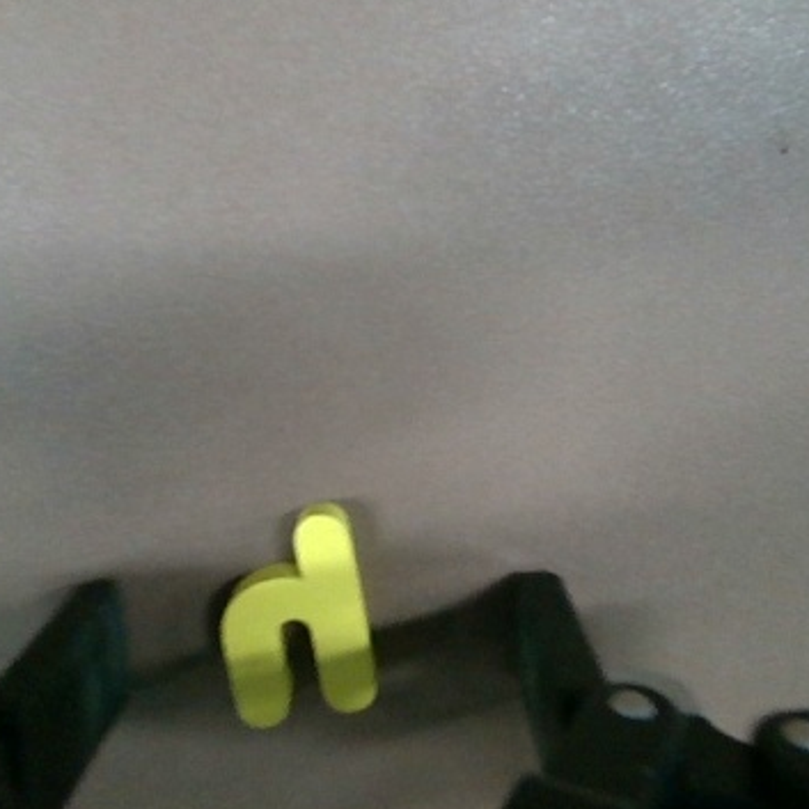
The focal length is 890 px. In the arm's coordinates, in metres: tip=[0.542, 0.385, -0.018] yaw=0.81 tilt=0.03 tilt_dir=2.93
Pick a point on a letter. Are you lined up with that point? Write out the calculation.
Letter: pixel (340, 608)
Going straight down, the gripper lands at: (320, 603)
Offset right in the image: about 0.005 m
Offset up in the image: about 0.009 m
Image right, in the arm's axes = (cos(yaw), sin(yaw)) = (cos(0.81), sin(0.81)) = (0.689, 0.724)
Image up, in the arm's axes = (-sin(yaw), cos(yaw)) = (-0.724, 0.689)
Move = offset right * image right + offset up * image up = 0.005 * (0.689, 0.724) + 0.009 * (-0.724, 0.689) = (-0.003, 0.010) m
Target = tip + move = (0.542, 0.385) + (-0.003, 0.010) = (0.539, 0.395) m
Length of the move = sqrt((-0.003)^2 + 0.010^2) = 0.010 m
Lined up (within 0.02 m)? 0.010 < 0.02, so yes
